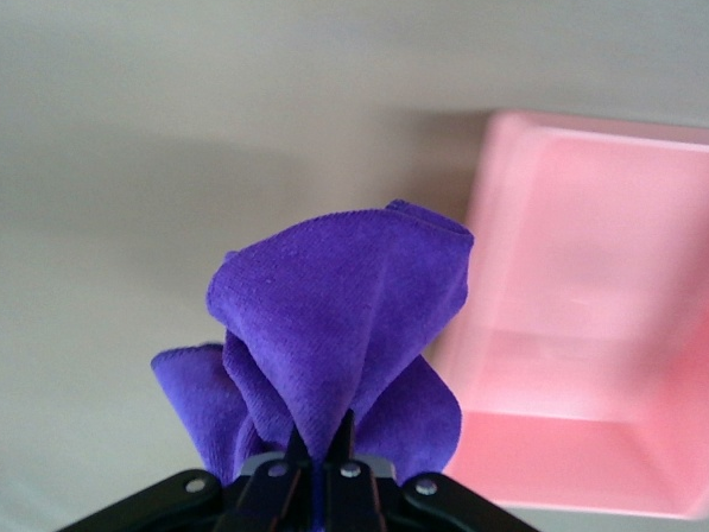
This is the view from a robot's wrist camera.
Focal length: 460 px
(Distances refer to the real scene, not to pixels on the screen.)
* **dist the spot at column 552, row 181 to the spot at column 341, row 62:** 18.1 centimeters.
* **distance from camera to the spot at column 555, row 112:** 32.8 centimeters.
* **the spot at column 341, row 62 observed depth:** 31.7 centimeters.
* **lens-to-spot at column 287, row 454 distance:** 12.8 centimeters.
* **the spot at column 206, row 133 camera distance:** 34.3 centimeters.
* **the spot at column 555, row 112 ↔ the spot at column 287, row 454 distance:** 30.6 centimeters.
